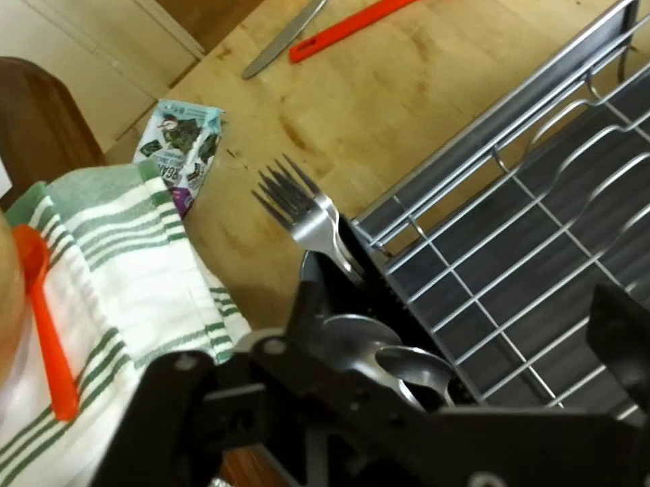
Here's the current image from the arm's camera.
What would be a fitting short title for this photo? Cutlery by the dish rack
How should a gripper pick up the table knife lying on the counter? Grasp it by the handle and keep the blade pointed away from people.
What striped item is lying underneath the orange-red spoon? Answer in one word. Towel
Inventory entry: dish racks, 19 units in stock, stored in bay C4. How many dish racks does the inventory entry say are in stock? The entry says 19 units are in stock.
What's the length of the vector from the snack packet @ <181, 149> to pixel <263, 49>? 16.3 centimeters
